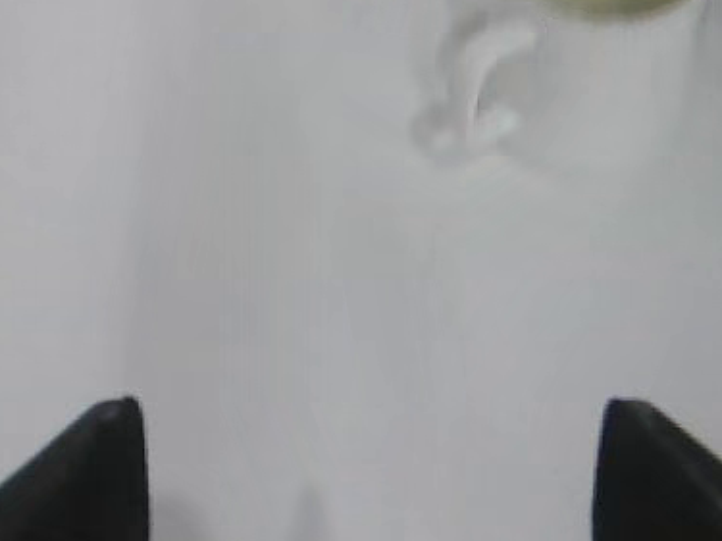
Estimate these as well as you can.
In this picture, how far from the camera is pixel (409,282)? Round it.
The z-distance from the camera to pixel (409,282) is 38 centimeters.

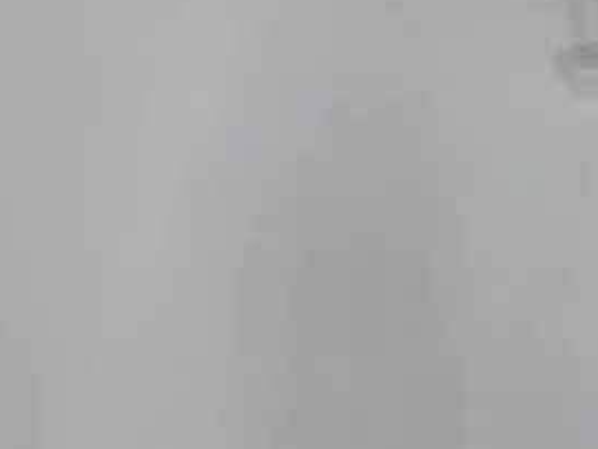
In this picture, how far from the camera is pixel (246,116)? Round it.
The z-distance from the camera to pixel (246,116) is 46 centimeters.

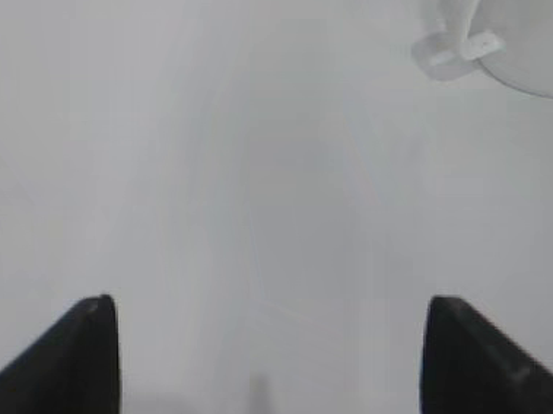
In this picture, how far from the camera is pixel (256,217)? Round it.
The z-distance from the camera to pixel (256,217) is 36 centimeters.

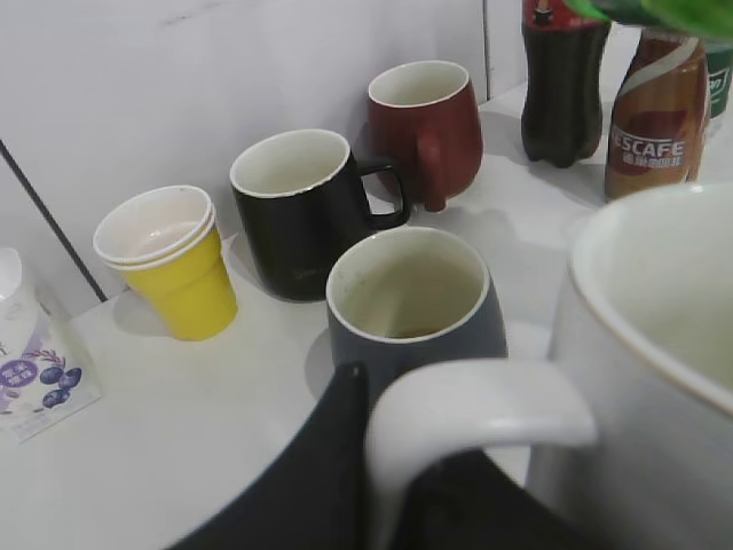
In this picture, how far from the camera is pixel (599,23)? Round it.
The z-distance from the camera to pixel (599,23) is 39 centimeters.

